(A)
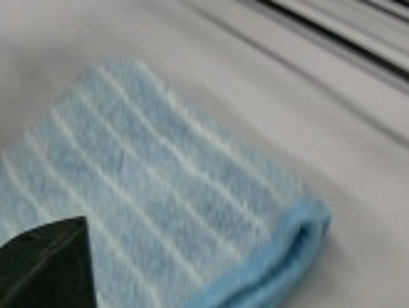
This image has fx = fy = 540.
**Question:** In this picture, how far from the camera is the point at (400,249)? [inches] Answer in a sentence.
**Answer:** It's roughly 6.8 in from the lens.

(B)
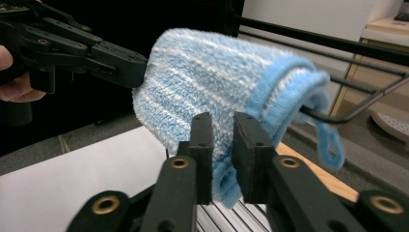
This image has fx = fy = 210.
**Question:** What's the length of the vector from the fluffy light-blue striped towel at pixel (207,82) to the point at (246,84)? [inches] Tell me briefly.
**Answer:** Roughly 1.2 in in a straight line.

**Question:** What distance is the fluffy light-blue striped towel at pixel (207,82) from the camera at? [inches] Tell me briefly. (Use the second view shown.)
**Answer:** Looks like 6.1 in.

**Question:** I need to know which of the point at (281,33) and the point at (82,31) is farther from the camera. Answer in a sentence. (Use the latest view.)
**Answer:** I think the point at (281,33).

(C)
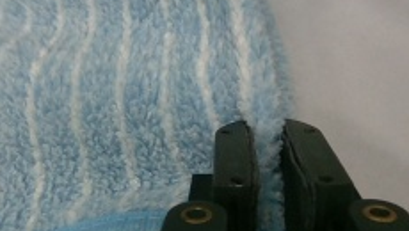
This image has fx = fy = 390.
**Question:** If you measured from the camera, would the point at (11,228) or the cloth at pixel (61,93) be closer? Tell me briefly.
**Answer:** The point at (11,228), I think.

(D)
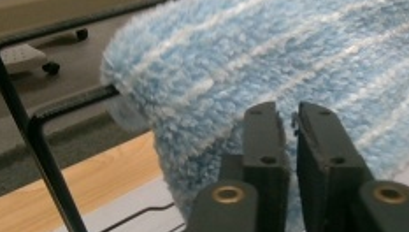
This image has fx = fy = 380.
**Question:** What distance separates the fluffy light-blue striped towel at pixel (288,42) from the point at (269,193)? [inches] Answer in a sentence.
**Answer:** That's roughly 3.2 in.

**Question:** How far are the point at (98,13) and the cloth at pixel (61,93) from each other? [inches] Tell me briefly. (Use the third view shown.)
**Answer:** About 1.7 in, straight-line.

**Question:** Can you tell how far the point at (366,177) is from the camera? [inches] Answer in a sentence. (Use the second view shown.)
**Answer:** It's 46.5 in away.

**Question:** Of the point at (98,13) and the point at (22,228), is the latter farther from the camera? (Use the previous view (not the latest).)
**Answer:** No.

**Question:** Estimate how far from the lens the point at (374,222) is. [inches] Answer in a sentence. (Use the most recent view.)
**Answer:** It's about 2.3 in away.

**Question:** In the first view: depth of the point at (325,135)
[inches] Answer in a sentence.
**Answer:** The point at (325,135) sits about 8.7 in away.

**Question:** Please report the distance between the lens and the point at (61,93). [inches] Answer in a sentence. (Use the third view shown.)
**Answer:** The point at (61,93) sits about 5.1 in away.

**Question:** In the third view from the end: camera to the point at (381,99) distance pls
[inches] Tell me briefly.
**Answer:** Maybe 43.5 in.

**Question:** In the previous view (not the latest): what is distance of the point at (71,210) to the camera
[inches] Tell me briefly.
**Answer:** Around 4.0 in.

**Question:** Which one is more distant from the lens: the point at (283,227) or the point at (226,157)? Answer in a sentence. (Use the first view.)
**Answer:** I'd go with the point at (226,157).

